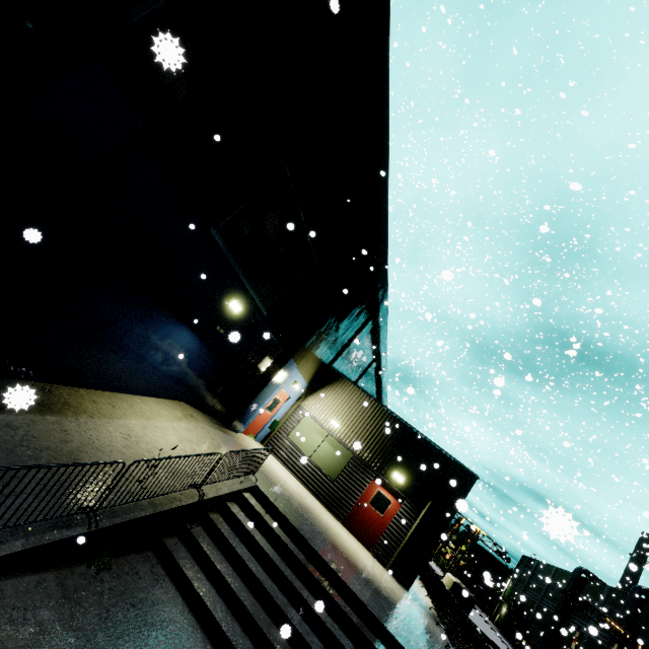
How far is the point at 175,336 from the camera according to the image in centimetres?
838

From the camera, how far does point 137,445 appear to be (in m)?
6.61

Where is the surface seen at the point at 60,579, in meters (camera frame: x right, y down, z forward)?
(-3.30, 3.19, 4.05)

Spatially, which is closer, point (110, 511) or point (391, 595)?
point (110, 511)

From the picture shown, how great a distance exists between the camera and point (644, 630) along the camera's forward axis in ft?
118

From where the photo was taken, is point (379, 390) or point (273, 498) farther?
point (379, 390)

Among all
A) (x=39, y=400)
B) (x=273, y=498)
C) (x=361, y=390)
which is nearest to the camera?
(x=39, y=400)

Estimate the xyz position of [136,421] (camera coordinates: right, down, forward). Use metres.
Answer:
(-4.27, 2.20, 7.36)

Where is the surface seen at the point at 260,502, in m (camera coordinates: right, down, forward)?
(-1.62, 4.49, 8.19)

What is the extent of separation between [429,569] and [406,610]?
407 inches

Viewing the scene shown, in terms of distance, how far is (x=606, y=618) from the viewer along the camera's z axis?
98.8ft

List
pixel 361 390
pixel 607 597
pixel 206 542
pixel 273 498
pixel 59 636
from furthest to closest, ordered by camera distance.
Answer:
pixel 607 597, pixel 361 390, pixel 273 498, pixel 206 542, pixel 59 636

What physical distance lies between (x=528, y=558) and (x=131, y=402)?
91371mm

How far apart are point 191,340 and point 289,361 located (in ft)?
15.4

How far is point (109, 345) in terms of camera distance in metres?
7.06

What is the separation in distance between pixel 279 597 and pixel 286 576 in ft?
1.29

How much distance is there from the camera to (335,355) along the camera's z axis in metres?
16.9

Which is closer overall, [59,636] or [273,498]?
[59,636]

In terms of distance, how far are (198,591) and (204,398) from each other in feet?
19.5

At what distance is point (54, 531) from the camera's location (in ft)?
13.2

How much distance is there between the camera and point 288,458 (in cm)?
1502

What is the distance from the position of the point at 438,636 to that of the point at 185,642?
29.0ft

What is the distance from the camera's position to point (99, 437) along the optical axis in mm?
6090
